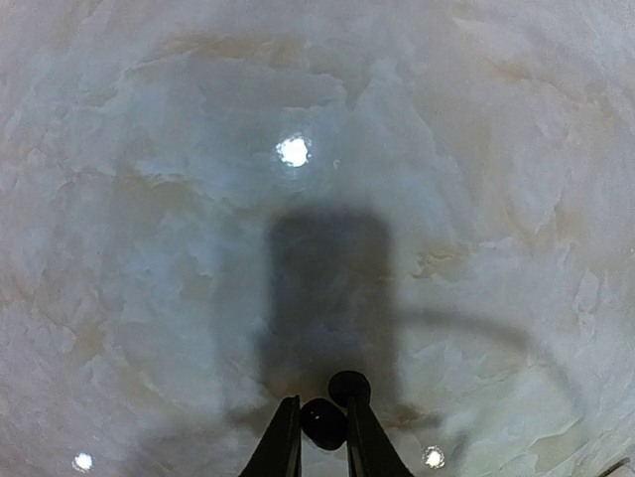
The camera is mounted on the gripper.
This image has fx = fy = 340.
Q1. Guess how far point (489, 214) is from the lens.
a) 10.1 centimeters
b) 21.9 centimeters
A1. a) 10.1 centimeters

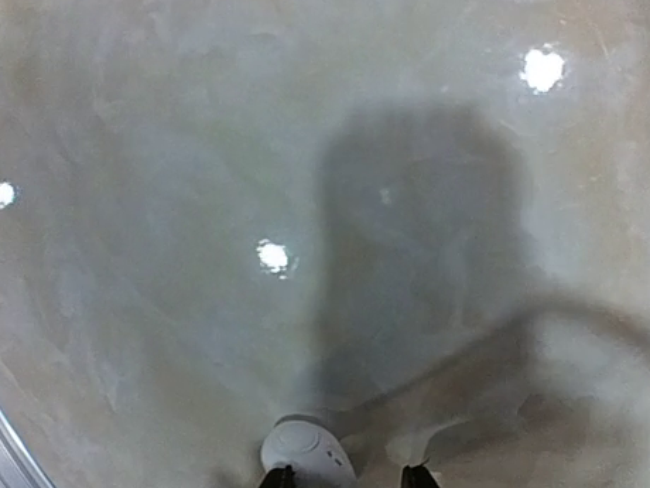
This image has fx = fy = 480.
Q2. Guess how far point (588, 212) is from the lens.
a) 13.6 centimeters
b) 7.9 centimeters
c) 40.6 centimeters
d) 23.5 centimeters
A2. b) 7.9 centimeters

